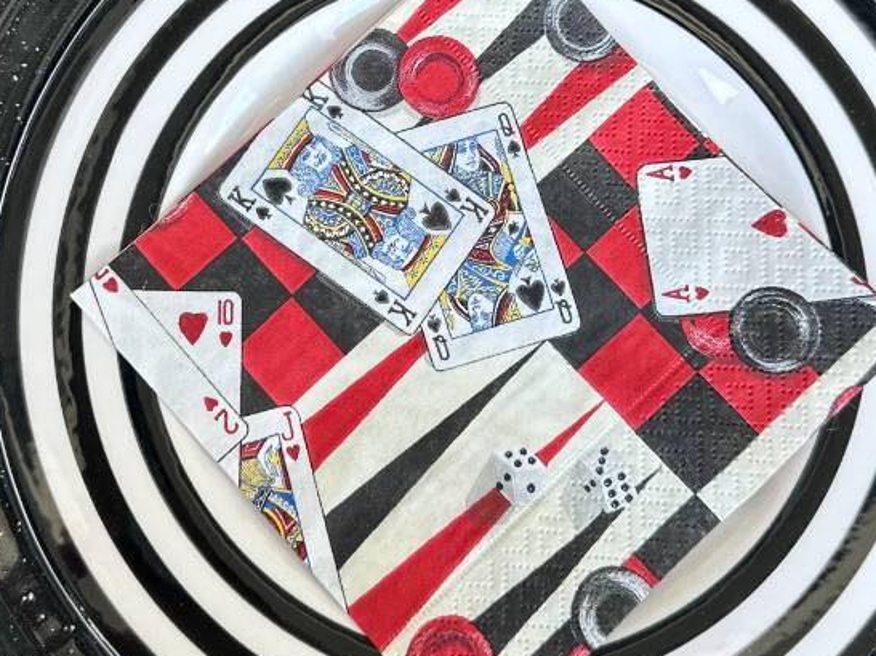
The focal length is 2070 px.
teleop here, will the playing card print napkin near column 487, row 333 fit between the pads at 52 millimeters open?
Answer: No
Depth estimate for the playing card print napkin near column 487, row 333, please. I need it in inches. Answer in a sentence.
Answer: In camera coordinates, the playing card print napkin near column 487, row 333 has a depth of 17.2 inches.
